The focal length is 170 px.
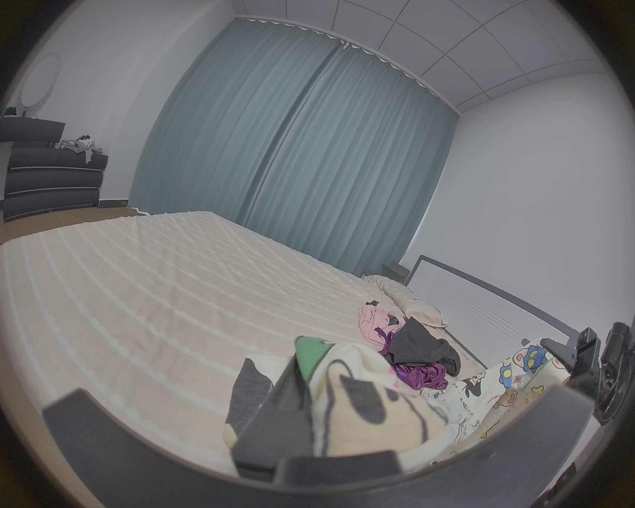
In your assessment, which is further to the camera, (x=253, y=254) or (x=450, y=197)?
(x=450, y=197)

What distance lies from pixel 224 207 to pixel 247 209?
234mm

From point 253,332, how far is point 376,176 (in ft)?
5.73

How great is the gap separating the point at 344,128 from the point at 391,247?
4.465 ft

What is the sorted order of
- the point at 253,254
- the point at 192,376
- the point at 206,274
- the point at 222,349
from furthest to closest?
the point at 253,254 > the point at 206,274 > the point at 222,349 > the point at 192,376

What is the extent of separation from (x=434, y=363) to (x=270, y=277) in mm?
707

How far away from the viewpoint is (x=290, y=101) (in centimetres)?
133.1

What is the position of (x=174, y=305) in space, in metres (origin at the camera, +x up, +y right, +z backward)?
(-0.116, -0.323, -0.312)

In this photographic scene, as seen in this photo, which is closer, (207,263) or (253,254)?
(207,263)

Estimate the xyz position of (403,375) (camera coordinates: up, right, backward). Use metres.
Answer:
(-0.361, 0.257, -0.408)

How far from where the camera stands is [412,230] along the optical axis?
71.30 inches

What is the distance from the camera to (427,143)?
1.56 m

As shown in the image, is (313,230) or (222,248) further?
(313,230)

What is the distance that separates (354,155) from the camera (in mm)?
1532

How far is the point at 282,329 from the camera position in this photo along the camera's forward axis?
0.43 m

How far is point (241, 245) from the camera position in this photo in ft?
2.91

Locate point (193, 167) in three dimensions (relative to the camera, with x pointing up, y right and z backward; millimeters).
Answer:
(867, -1232, -1366)

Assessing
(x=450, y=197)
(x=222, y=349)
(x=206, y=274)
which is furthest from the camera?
(x=450, y=197)

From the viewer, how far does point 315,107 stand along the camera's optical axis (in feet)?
4.51

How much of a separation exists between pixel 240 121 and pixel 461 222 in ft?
7.42

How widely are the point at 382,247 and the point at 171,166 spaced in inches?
96.45

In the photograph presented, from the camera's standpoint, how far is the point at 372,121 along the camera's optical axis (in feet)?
4.79

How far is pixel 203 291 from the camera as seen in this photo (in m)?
0.41
